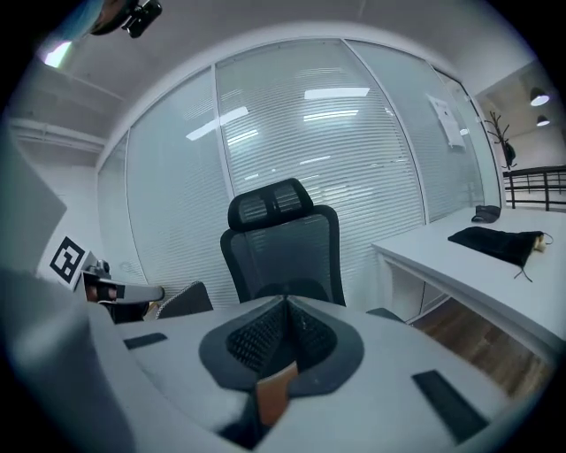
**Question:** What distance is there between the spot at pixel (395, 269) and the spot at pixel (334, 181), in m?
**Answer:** 0.560 meters

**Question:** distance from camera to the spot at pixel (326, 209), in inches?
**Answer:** 21.1 inches

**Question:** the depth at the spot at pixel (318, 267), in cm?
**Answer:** 51.6 centimeters

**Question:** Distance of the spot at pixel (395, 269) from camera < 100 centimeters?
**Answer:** yes

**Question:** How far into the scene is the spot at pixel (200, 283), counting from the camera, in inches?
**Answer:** 22.1 inches

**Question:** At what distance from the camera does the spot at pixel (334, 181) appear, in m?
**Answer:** 0.628 meters

